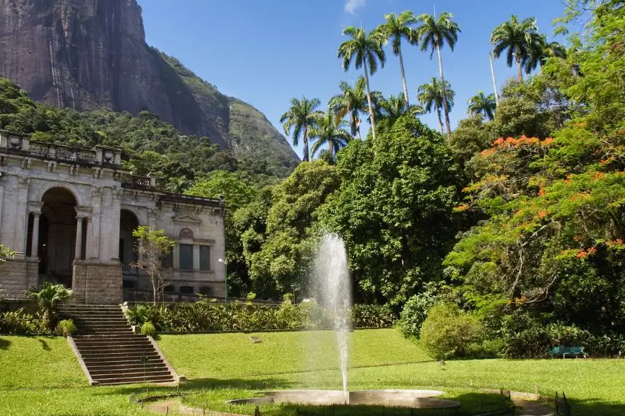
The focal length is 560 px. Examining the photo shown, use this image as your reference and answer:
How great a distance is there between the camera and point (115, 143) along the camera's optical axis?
254 ft

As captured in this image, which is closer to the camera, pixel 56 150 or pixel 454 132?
pixel 56 150

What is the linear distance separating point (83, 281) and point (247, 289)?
55.6 ft

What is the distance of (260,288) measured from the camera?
1608 inches

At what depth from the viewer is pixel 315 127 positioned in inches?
2131

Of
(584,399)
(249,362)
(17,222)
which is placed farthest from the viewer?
(17,222)

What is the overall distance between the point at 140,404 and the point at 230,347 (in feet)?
40.1

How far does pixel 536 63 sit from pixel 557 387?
117 feet

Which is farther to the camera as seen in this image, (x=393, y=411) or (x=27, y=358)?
(x=27, y=358)

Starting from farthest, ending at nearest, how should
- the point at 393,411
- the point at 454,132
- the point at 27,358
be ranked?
the point at 454,132 > the point at 27,358 > the point at 393,411

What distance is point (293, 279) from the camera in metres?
37.9

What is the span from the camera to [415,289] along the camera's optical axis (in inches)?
1232

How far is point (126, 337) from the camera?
22283 mm

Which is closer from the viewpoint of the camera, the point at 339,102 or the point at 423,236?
the point at 423,236

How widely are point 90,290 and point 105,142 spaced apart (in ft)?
157

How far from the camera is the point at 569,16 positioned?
51.9 feet

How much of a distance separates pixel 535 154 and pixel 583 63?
33.4 ft

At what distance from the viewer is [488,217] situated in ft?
104

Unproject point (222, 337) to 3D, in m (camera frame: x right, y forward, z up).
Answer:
(-3.98, 24.74, -5.68)

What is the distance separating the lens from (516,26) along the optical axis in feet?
145

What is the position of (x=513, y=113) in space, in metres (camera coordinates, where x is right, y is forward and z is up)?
(11.04, 31.47, 5.25)

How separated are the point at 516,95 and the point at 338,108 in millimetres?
18859

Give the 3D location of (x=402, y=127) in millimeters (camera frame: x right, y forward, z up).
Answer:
(5371, 34068, 4863)
